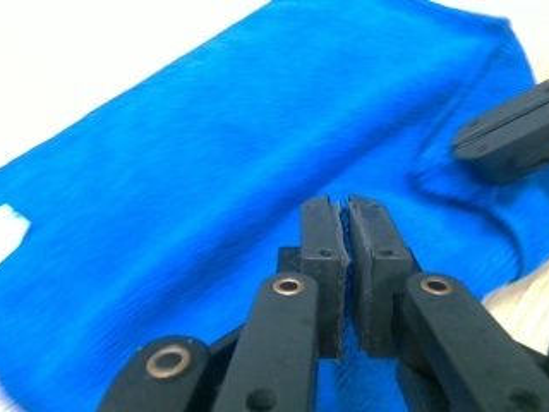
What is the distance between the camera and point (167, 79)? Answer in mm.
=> 228 mm.
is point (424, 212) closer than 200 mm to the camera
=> Yes.
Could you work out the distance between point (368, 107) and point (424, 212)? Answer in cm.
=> 6.6 cm.
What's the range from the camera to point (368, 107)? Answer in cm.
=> 19.5 cm.
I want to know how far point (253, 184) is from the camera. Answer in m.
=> 0.177 m.
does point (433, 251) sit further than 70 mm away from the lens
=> Yes.
